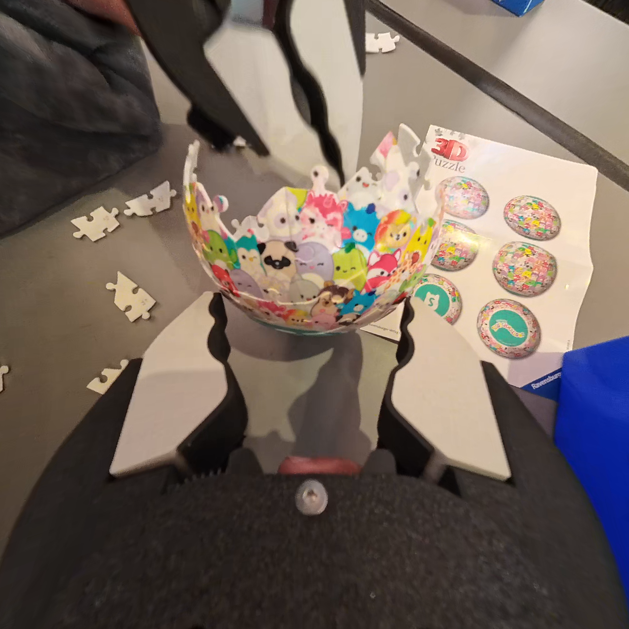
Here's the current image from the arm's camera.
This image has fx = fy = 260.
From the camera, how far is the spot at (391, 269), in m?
0.099

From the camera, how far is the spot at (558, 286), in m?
0.202

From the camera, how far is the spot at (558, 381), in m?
0.185

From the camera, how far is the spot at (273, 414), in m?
0.184

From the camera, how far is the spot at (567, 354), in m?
0.184

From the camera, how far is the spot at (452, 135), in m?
0.245

